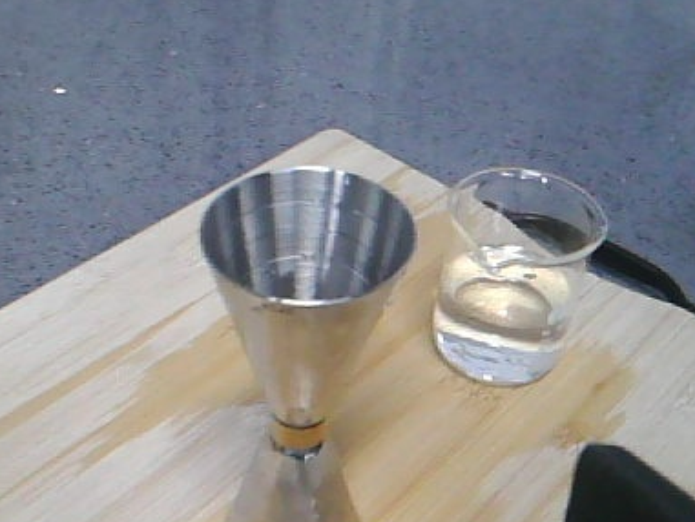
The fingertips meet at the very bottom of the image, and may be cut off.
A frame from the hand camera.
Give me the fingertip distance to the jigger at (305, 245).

10.9 centimetres

